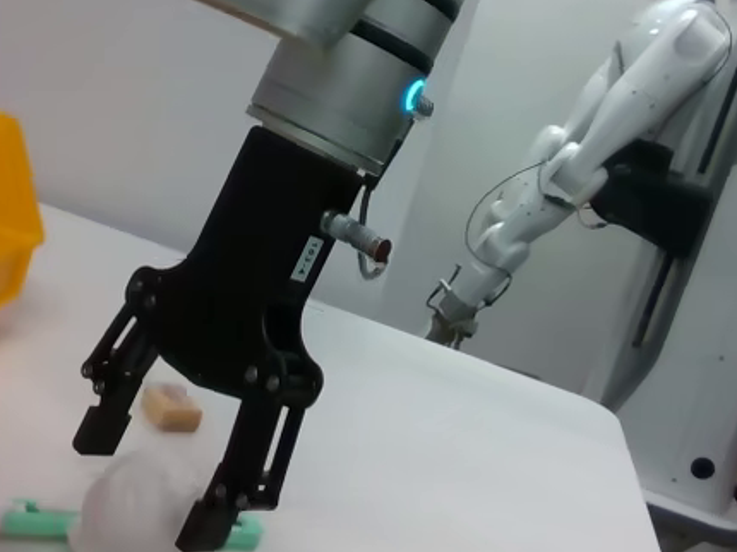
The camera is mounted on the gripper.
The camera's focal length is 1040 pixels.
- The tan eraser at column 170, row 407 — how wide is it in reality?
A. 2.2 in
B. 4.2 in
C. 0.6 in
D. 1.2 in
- D
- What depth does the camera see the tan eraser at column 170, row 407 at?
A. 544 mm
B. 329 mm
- A
